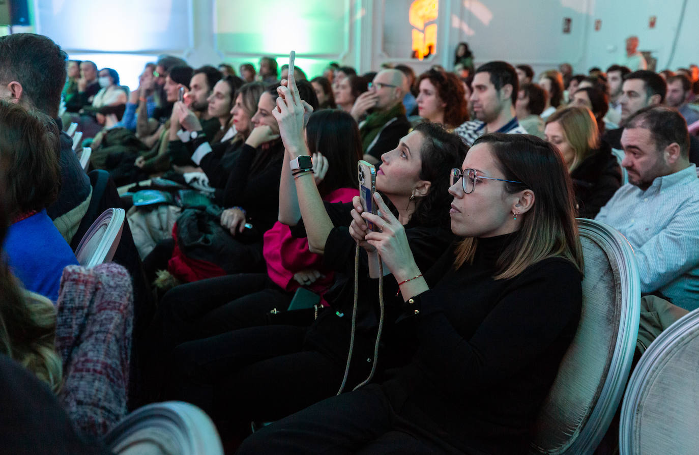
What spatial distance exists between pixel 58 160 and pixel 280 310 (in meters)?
0.89

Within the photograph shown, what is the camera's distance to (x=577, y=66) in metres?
12.1

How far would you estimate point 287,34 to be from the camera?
10180 millimetres

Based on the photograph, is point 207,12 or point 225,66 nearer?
point 225,66

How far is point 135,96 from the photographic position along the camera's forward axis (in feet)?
18.7

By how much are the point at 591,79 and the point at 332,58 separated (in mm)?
5629

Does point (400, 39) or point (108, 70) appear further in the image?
point (400, 39)

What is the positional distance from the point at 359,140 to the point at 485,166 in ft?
2.89

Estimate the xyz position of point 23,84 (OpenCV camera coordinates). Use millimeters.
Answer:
(-1082, -476, 1869)

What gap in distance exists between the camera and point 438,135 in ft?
5.77

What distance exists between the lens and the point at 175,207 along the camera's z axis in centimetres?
307

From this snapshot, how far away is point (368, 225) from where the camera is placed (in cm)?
143

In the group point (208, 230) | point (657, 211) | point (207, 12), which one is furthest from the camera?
point (207, 12)

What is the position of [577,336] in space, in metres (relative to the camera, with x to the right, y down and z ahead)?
(0.51, 0.24, 1.26)

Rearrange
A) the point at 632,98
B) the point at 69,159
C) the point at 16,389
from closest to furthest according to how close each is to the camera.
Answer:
1. the point at 16,389
2. the point at 69,159
3. the point at 632,98

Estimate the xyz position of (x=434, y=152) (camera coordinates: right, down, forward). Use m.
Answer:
(0.26, -0.23, 1.73)

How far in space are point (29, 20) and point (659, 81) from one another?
411 centimetres

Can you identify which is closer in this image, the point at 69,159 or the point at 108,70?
the point at 69,159

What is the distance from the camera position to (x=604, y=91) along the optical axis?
5312 mm

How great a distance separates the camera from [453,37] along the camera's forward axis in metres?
11.0

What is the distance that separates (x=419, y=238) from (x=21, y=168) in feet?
3.24

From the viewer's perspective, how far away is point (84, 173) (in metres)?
1.84

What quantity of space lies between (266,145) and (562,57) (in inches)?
438
